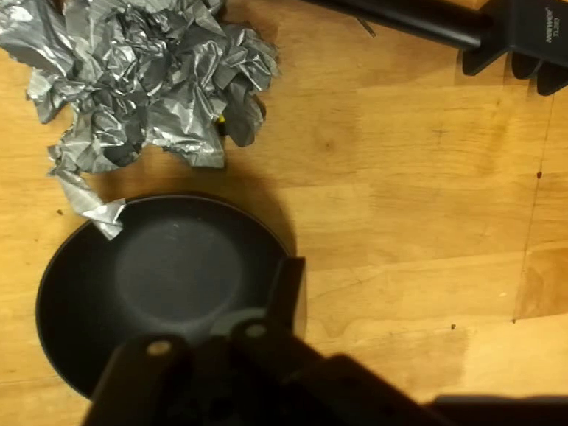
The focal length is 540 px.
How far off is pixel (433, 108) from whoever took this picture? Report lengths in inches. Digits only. 16.3
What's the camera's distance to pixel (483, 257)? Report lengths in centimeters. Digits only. 47.6
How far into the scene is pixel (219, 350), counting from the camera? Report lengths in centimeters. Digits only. 11.8
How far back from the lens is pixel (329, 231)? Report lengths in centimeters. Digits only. 44.5
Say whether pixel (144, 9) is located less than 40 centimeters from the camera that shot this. yes
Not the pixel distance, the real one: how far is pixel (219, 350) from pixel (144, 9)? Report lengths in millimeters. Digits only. 262
